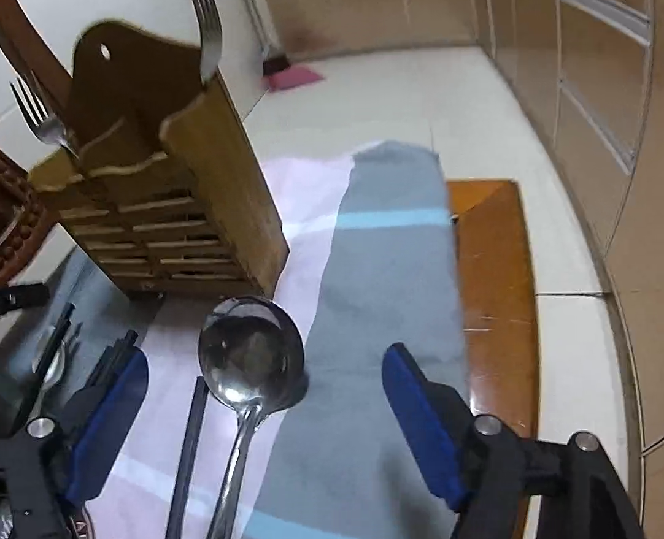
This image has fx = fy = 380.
What's the distance from my viewpoint to point (270, 26) (cm)?
172.7
What's the distance from my viewpoint to point (546, 298) (cm)?
68.5
What's the distance from my viewpoint to point (509, 17) (cm)?
102.9
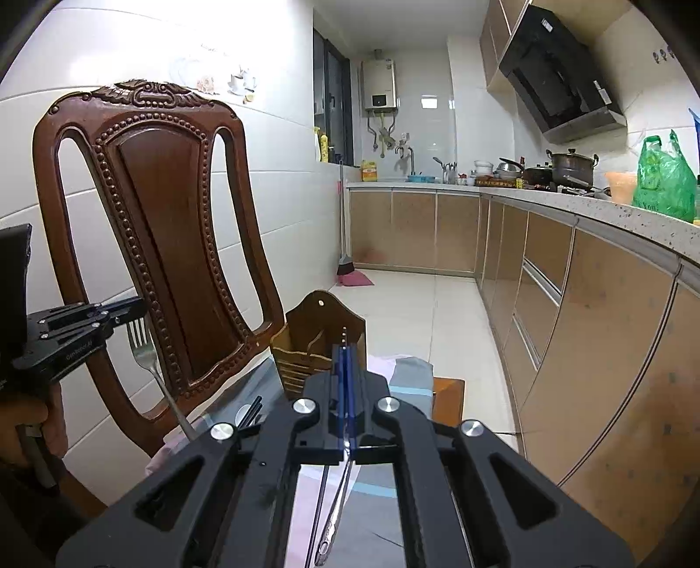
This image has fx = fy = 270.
What's the distance from my viewpoint to point (243, 165) (cm)?
49.0
What's the distance from my viewpoint to point (305, 221) (cm)?
160.2
What's the distance from my viewpoint to point (263, 370) (cm)?
52.2
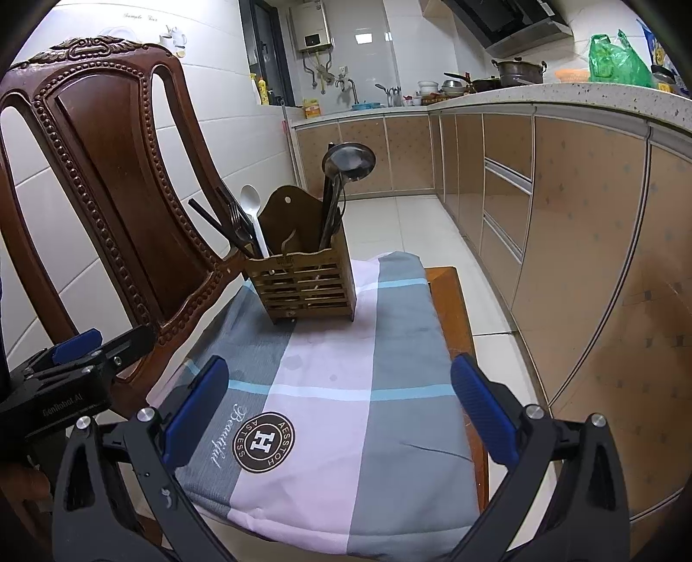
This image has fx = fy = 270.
What's the distance from my viewpoint to point (520, 201) (cm)?
66.8
What's the distance from my viewpoint to point (492, 486) (cm)?
41.9
What's the distance from my viewpoint to point (544, 380) (cm)?
55.0
